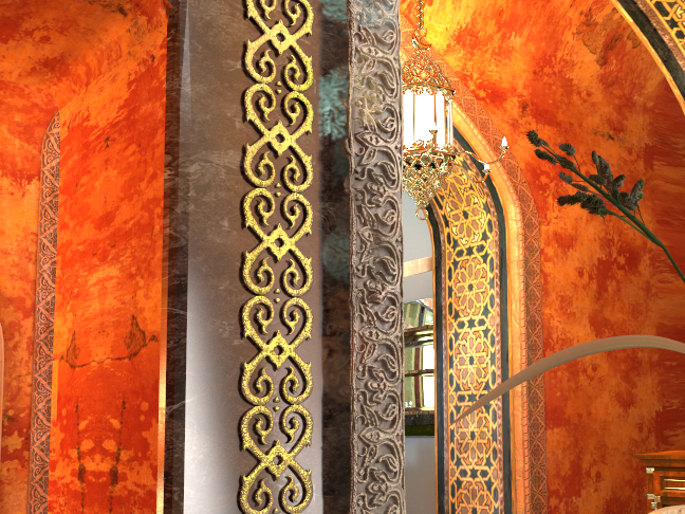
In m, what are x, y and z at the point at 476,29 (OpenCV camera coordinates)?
(1.13, -1.97, 7.82)

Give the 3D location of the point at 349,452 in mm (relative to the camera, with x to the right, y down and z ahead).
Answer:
(36, 650, 3010)

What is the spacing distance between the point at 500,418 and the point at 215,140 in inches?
217

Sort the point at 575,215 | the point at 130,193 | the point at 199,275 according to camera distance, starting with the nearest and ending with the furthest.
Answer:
the point at 199,275 < the point at 130,193 < the point at 575,215

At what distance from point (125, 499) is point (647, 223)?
7.25m

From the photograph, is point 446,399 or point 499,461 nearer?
point 499,461

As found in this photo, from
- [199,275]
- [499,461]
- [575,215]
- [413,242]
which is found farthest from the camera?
[413,242]

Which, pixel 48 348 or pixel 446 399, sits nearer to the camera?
pixel 48 348

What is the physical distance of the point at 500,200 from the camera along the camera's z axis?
26.2 ft

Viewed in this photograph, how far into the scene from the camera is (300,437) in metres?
2.93

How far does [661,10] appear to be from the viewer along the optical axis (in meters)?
5.76

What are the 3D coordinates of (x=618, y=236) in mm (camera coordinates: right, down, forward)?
(2747, -214, 8723)

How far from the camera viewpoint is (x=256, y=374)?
2.88 metres

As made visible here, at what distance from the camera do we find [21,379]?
18.5 feet

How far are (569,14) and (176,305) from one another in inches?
252

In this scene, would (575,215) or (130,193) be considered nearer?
(130,193)

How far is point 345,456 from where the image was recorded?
3.00m

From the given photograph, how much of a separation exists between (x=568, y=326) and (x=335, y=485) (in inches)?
221

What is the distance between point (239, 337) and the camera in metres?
2.87

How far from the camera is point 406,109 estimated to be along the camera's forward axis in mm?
6206

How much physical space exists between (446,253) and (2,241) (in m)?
4.19

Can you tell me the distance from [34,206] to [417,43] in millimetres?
2685

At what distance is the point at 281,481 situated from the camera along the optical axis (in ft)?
9.41
